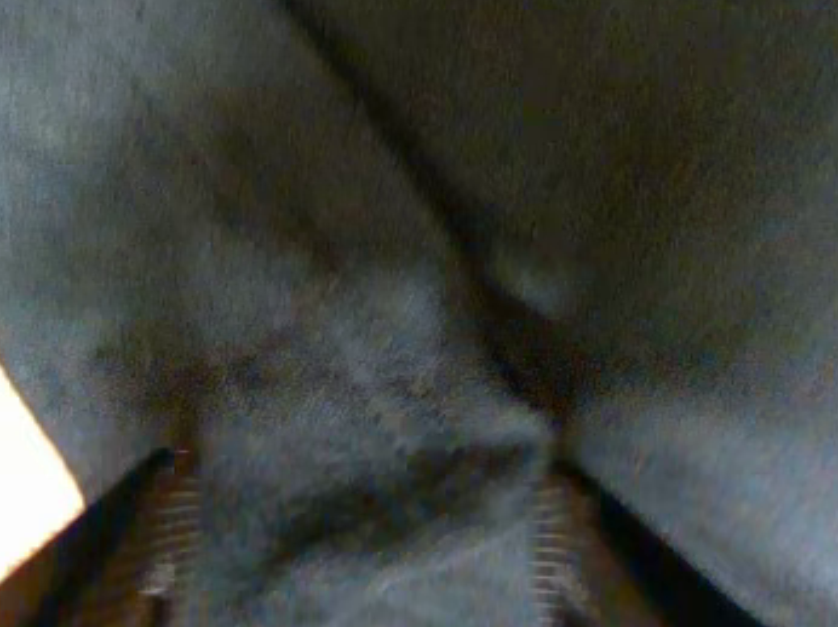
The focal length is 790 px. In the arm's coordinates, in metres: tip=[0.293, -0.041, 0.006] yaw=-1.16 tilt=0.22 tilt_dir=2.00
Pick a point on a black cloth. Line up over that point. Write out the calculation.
Black cloth: at (306, 66)
Spot straight below the gripper: (366, 482)
Error right in the picture ≈ -0.009 m
Error up in the picture ≈ 0.050 m
Picture right, in the arm's axes = (cos(yaw), sin(yaw)) = (cos(-1.16), sin(-1.16)) = (0.399, -0.917)
Picture up, in the arm's axes = (-sin(yaw), cos(yaw)) = (0.917, 0.399)
Move = error right × picture right + error up × picture up = -0.009 × (0.399, -0.917) + 0.050 × (0.917, 0.399) = (0.042, 0.028) m
Target = tip + move = (0.293, -0.041) + (0.042, 0.028) = (0.335, -0.013) m
Distance to move = √(0.042² + 0.028²) = 0.050 m
Already lined up (within 0.02 m)? 0.050 ≥ 0.02, so no
